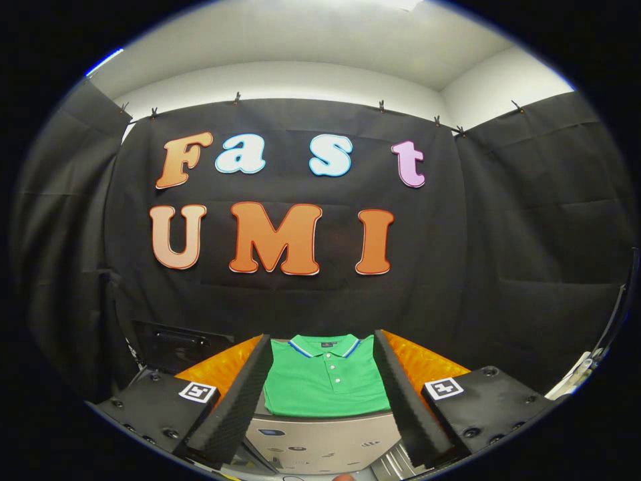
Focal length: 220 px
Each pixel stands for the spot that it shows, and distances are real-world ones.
[request] I'm wondering how far point <193, 133> is from point <282, 357>.
[reply] 1.155 m
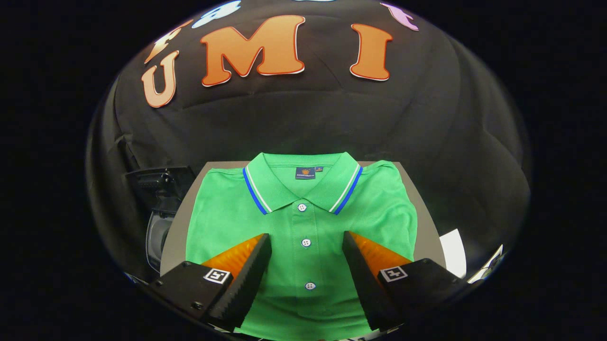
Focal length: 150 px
[request] I'm wondering how far point <272, 224> is from point <412, 114>.
[reply] 0.768 m
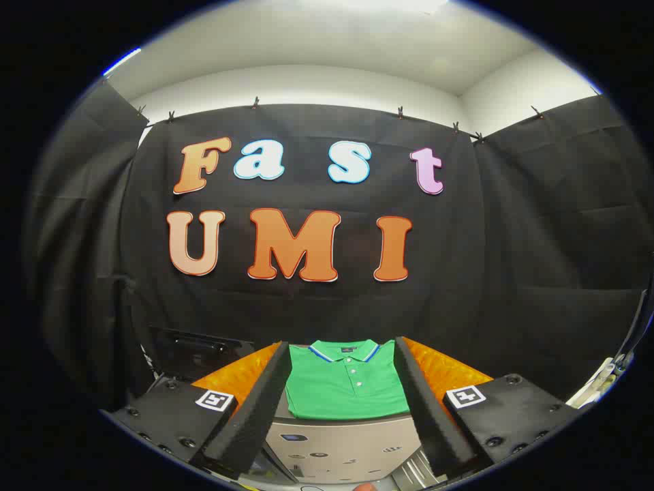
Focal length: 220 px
[request] I'm wondering how far point <261, 117> is from point <469, 235>.
[reply] 1.310 m
